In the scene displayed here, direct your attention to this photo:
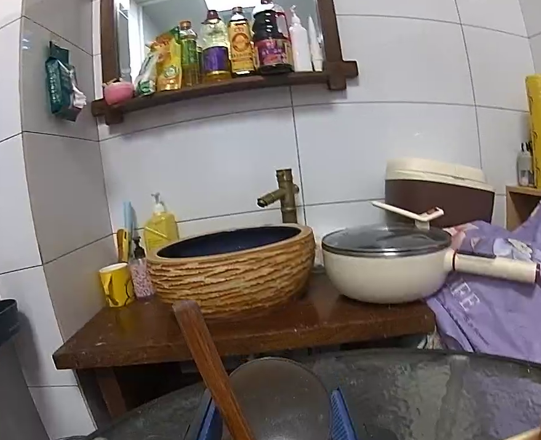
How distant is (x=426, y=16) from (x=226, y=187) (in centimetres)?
86.9

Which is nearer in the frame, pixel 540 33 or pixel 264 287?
pixel 264 287

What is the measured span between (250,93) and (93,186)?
0.529 m

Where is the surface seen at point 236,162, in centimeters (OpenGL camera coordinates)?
(-9.9, 17.3, -110.7)

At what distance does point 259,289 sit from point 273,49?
25.25 inches

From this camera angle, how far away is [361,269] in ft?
2.294

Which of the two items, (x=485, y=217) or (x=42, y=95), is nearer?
(x=42, y=95)

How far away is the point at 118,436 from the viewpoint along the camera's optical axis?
0.390 metres

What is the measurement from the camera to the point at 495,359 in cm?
45.5

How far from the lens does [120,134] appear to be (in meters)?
1.096

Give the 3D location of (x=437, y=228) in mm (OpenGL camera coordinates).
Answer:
(408, -6, -864)

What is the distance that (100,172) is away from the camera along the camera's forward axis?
3.559 feet

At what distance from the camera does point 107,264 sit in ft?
3.419

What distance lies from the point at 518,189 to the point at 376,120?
0.512 m

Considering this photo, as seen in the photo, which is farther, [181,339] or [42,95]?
[42,95]

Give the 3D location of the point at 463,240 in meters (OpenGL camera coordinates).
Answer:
(0.420, -0.030, -0.752)

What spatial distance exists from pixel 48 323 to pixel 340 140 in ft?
3.034

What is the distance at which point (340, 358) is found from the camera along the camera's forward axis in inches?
21.29

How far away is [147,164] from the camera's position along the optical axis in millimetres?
1106

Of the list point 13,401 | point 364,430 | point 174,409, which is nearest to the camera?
point 364,430

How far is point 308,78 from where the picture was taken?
101.9 cm

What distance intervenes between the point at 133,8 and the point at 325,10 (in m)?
0.606

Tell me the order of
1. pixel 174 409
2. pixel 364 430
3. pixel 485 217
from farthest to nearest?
pixel 485 217
pixel 174 409
pixel 364 430
